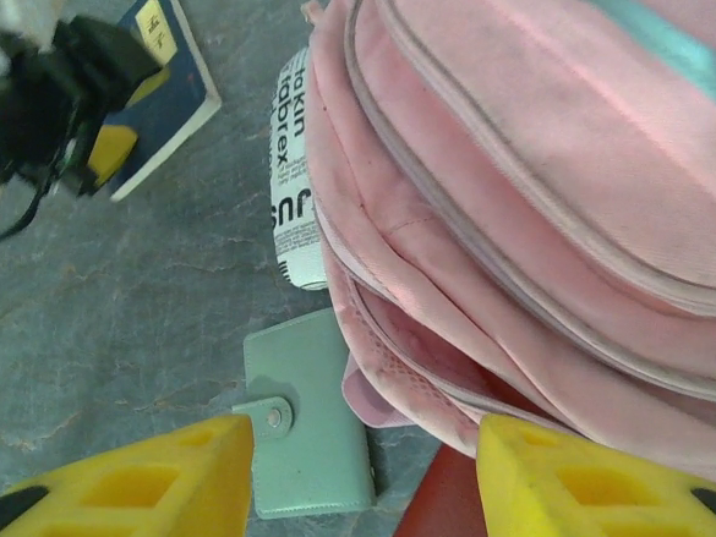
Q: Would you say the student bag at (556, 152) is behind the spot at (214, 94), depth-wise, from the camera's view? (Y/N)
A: N.
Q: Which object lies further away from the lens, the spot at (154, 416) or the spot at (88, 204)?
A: The spot at (88, 204).
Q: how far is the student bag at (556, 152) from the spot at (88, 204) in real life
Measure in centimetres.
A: 42.6 cm.
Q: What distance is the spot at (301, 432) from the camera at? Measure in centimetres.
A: 25.9 cm.
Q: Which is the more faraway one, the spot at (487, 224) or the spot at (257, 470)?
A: The spot at (257, 470).
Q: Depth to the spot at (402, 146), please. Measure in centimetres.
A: 19.9 cm.
